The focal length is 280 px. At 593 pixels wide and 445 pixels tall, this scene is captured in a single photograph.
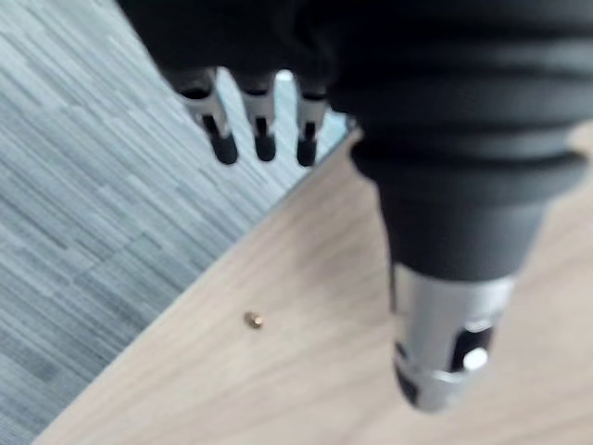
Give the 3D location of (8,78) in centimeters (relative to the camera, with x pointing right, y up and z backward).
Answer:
(-86.7, 44.0, -80.7)

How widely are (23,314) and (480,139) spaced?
0.80 meters

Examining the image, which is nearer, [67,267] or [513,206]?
[513,206]

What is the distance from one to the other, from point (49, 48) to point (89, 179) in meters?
0.51

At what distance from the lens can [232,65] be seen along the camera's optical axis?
65 mm

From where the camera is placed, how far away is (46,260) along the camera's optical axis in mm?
641

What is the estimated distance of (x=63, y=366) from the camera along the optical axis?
546mm

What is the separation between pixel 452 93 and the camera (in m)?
0.04

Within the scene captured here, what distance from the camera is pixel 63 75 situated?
0.92 metres

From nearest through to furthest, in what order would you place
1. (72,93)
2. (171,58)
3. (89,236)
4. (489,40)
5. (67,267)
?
1. (489,40)
2. (171,58)
3. (67,267)
4. (89,236)
5. (72,93)

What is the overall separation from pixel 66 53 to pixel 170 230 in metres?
0.72

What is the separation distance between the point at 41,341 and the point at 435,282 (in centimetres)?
76.2

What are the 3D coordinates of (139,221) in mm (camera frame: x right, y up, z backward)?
(-511, 23, -873)

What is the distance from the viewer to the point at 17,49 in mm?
857

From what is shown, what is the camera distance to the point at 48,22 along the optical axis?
2.878 feet

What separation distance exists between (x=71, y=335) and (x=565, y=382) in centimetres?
78.2

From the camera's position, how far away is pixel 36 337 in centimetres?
54.4

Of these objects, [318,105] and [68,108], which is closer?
[318,105]

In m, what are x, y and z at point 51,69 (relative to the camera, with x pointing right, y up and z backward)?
(-0.819, 0.513, -0.904)

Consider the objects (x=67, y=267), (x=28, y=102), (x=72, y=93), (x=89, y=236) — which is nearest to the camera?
(x=67, y=267)

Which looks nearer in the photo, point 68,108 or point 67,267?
point 67,267

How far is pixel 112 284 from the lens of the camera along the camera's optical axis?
0.71m

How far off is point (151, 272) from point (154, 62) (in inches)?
33.16
